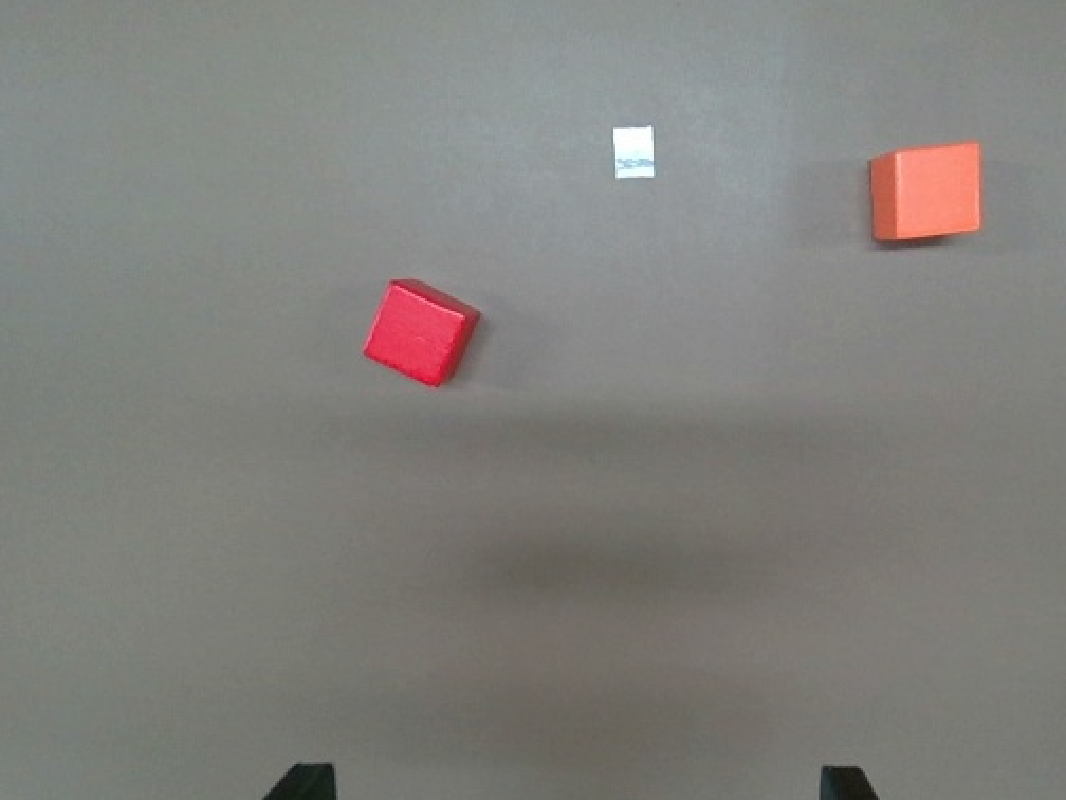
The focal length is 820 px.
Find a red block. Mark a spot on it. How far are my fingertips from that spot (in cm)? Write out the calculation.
Where the fingertips would meet: pixel (581, 784), depth ≈ 16.4 cm
Red block: pixel (421, 329), depth ≈ 48.2 cm
Ahead = object depth - fingertip depth = 48.2 - 16.4 = 31.8 cm
Right of the fingertips ≈ -11.4 cm
Down from the fingertips ≈ -14.8 cm
Total distance = sqrt(ahead^2 + right^2 + down^2) = sqrt(31.8^2 + (-11.4)^2 + (-14.8)^2) = 36.9 cm
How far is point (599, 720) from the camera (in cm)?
60.5
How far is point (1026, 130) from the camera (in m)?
0.503
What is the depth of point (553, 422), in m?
0.548
